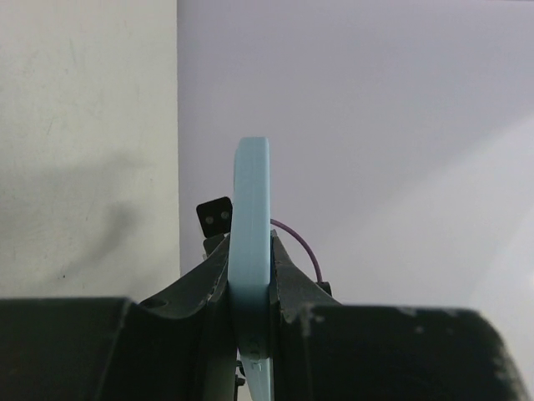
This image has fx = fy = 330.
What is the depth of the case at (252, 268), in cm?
9.4
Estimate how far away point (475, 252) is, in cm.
84.2
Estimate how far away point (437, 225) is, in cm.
82.6
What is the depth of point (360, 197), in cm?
80.5
